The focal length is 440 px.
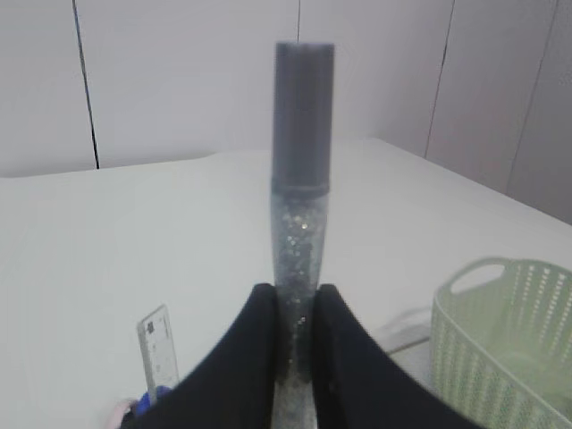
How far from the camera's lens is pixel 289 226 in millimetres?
103

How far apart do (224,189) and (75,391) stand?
418 mm

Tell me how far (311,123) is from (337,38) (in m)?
0.881

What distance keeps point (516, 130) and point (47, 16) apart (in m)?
1.199

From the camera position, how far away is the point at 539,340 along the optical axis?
0.402 meters

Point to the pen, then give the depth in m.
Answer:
(303,179), 0.099 m

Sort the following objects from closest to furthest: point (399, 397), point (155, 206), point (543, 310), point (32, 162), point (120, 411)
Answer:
point (399, 397), point (120, 411), point (543, 310), point (155, 206), point (32, 162)

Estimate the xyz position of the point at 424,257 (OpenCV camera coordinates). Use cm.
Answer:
(17.9, 7.6, 57.2)

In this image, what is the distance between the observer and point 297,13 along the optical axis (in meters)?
0.853

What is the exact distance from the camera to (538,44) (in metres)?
1.177

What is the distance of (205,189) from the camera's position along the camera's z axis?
2.399ft

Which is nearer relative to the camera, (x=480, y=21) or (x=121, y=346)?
(x=121, y=346)

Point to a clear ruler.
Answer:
(156, 349)

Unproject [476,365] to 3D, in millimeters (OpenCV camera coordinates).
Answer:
(127, 111, 298)

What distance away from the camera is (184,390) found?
7.2cm

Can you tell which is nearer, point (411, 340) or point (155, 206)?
point (411, 340)

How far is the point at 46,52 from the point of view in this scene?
699mm

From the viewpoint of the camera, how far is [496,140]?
1.263 m
